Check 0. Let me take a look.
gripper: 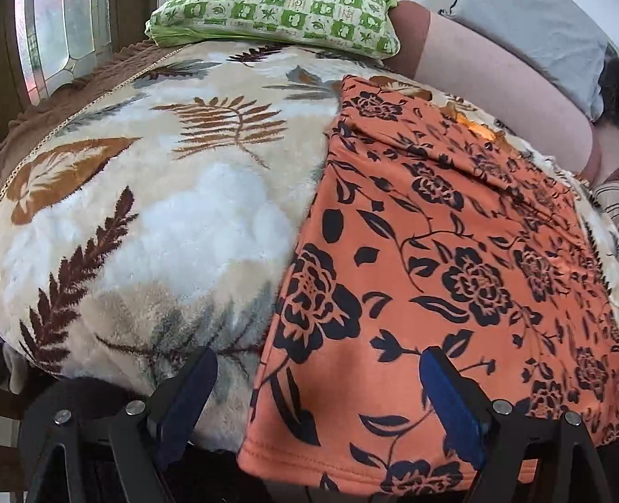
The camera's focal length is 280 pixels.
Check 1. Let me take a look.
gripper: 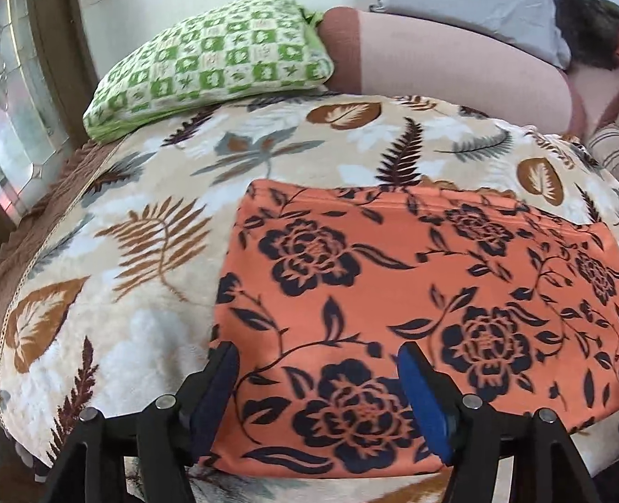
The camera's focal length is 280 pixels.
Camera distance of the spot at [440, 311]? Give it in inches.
roughly 7.5 inches

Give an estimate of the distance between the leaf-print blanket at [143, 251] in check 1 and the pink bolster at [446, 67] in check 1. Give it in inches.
roughly 27.7 inches

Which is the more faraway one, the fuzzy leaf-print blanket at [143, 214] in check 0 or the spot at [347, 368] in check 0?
the fuzzy leaf-print blanket at [143, 214] in check 0

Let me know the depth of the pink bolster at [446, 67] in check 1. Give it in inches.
roughly 19.9 inches

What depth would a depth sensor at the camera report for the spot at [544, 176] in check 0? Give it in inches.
roughly 15.9 inches

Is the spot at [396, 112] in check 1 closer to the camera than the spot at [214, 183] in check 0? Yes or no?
no

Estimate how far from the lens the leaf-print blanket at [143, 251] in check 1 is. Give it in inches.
roughly 10.4 inches

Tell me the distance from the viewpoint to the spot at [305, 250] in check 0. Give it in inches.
roughly 7.0 inches

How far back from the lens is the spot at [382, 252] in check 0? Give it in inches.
roughly 7.8 inches

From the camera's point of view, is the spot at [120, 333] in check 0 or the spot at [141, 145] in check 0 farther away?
the spot at [141, 145] in check 0

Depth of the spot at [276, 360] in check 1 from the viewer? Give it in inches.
roughly 6.8 inches

